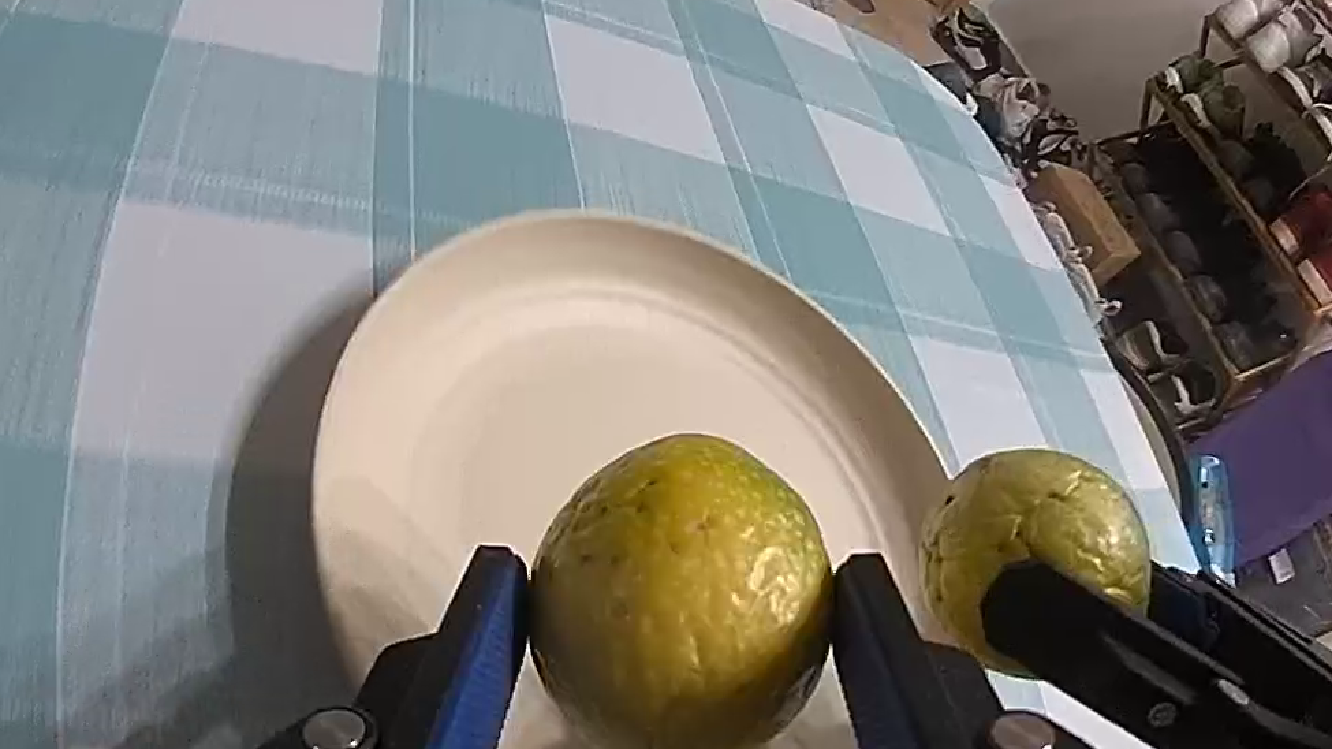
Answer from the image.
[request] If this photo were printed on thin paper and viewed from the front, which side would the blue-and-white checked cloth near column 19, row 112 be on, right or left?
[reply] left
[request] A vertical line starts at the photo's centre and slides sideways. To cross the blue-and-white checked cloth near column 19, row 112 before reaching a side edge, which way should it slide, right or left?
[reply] left
